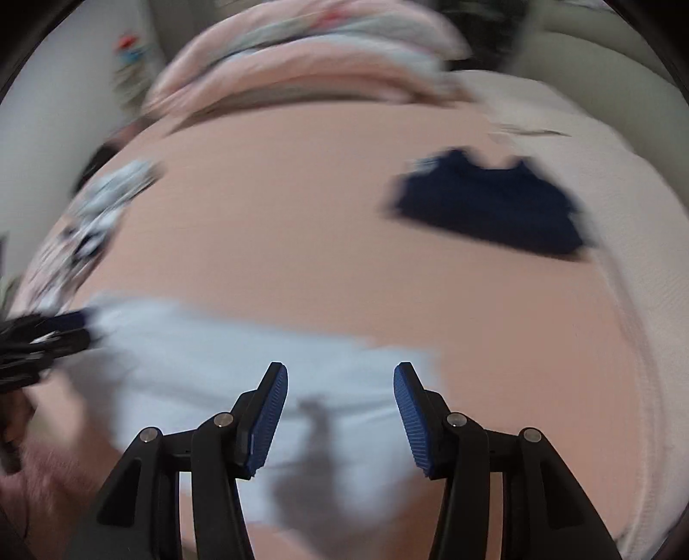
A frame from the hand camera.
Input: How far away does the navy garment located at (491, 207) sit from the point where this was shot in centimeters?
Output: Approximately 21.2 cm.
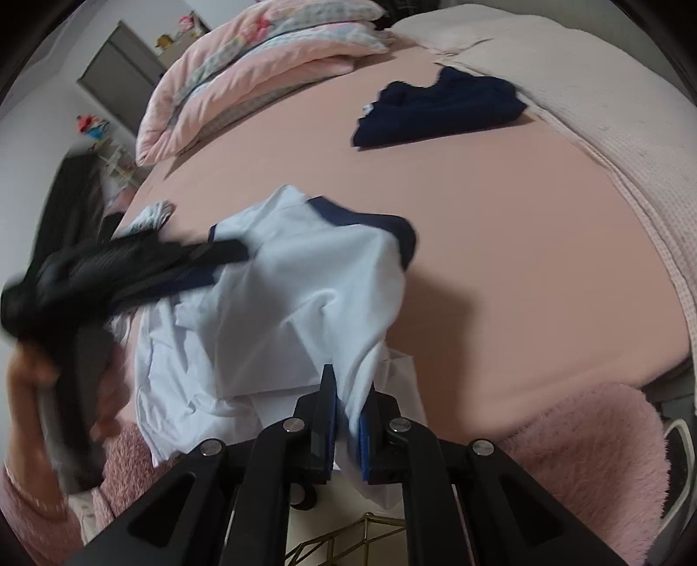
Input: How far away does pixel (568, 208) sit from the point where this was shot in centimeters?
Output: Approximately 17.0 cm.
